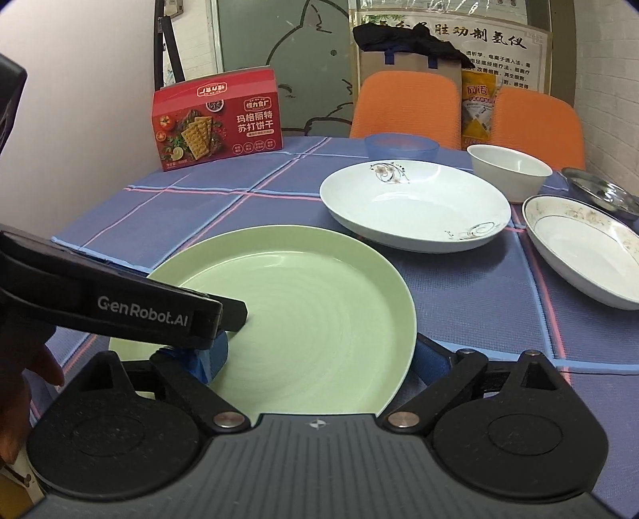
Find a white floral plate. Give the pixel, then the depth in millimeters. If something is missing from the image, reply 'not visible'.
(415, 204), 294 mm

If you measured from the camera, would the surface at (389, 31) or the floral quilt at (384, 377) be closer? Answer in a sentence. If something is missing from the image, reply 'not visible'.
not visible

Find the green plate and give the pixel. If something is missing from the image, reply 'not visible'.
(319, 287)

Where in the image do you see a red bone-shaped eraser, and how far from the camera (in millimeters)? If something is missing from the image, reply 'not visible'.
not visible

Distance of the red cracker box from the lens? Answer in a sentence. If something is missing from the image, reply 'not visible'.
From the lens, the red cracker box is about 446 mm away.

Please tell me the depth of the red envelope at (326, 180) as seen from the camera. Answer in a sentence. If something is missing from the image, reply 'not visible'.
not visible

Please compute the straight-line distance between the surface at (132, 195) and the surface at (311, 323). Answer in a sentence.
The surface at (132, 195) and the surface at (311, 323) sit about 401 mm from each other.

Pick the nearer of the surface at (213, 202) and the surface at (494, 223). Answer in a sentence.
Between the surface at (213, 202) and the surface at (494, 223), the one closer to the camera is the surface at (494, 223).

